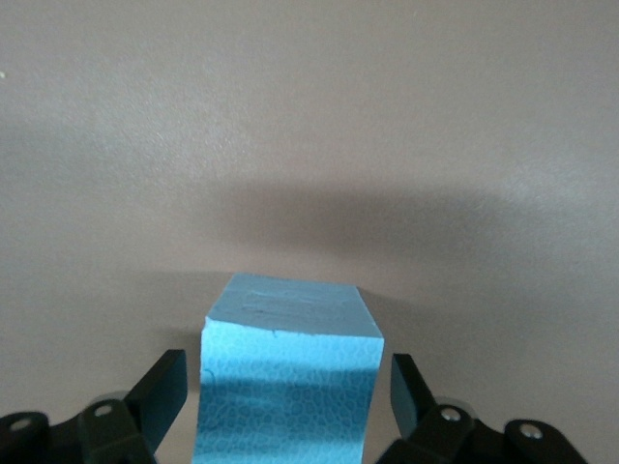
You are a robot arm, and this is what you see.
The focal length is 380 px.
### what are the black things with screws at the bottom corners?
the gripper's fingers

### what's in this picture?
A light blue block with a textured front sits between two black gripper fingers on a plain greyish-beige surface, with soft shadows around it.

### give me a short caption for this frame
Gripper around a blue block

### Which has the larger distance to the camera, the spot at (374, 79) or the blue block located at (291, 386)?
spot at (374, 79)

